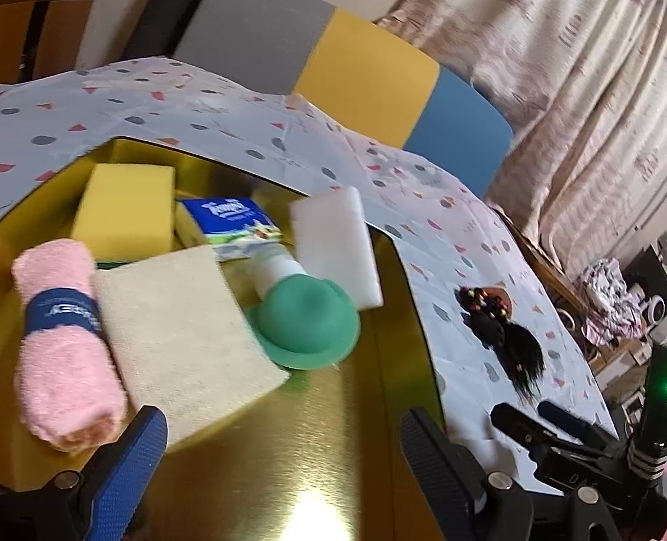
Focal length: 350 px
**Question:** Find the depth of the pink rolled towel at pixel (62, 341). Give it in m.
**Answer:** Approximately 0.115 m.

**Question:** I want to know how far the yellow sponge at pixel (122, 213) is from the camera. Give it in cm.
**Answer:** Approximately 20.3 cm.

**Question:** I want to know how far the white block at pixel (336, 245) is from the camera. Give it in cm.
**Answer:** Approximately 25.9 cm.

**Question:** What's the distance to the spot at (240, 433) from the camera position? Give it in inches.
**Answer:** Approximately 6.6 in.

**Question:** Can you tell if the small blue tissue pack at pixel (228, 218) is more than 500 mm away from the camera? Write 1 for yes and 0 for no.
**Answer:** 0

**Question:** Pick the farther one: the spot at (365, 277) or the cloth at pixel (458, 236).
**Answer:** The cloth at pixel (458, 236).

